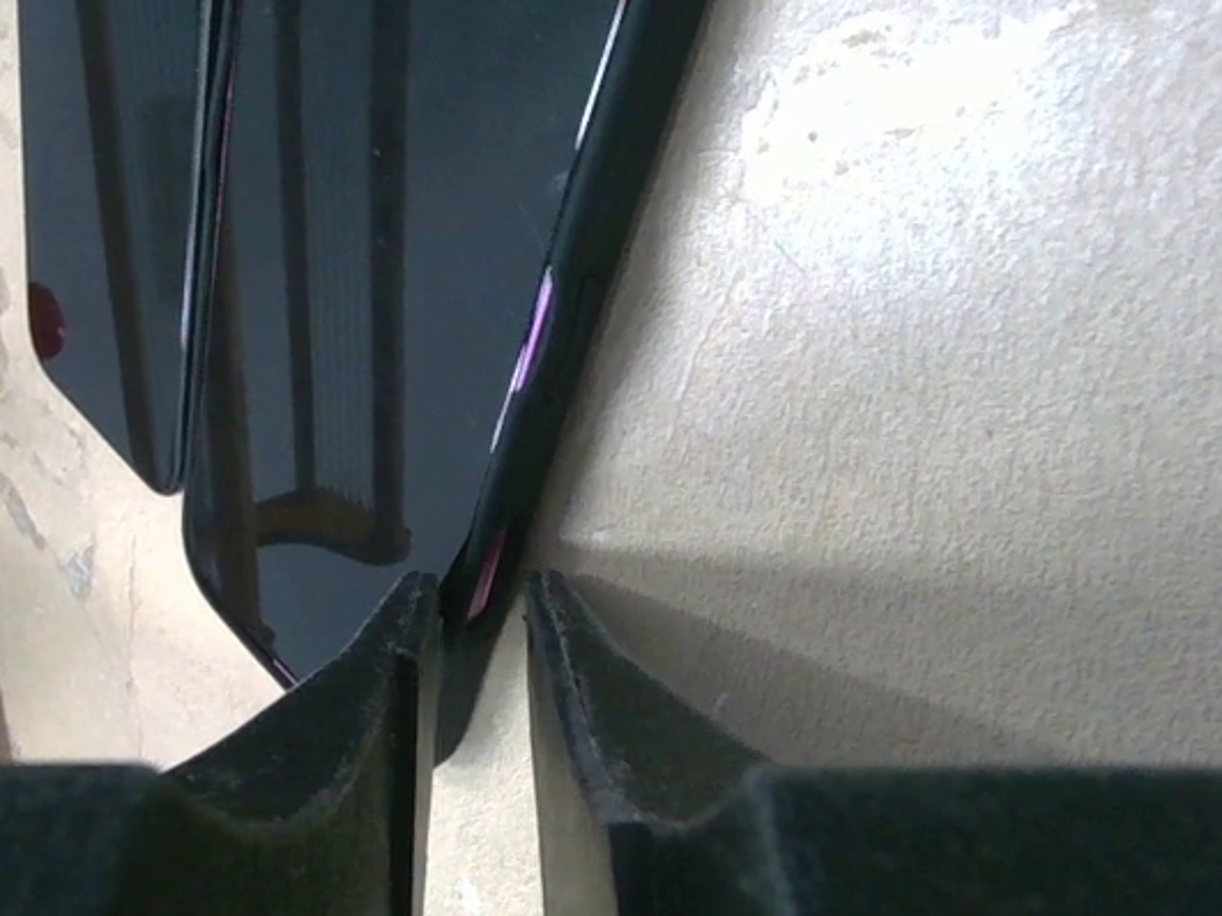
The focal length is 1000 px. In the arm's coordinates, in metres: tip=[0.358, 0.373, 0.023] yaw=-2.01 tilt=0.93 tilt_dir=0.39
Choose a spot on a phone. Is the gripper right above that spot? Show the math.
Phone: pixel (459, 56)
Where the gripper would land: (484, 590)
Gap right in the image ≈ 0.000 m
Gap up in the image ≈ 0.074 m
Image right, in the arm's axes = (cos(yaw), sin(yaw)) = (cos(-2.01), sin(-2.01)) = (-0.425, -0.905)
Image up, in the arm's axes = (-sin(yaw), cos(yaw)) = (0.905, -0.425)
Move = gap right × image right + gap up × image up = 0.000 × (-0.425, -0.905) + 0.074 × (0.905, -0.425) = (0.067, -0.031) m
Target = tip + move = (0.358, 0.373) + (0.067, -0.031) = (0.425, 0.342) m
Length of the move = √(0.067² + (-0.031)²) = 0.074 m
Lined up (within 0.02 m)? 0.074 ≥ 0.02, so no
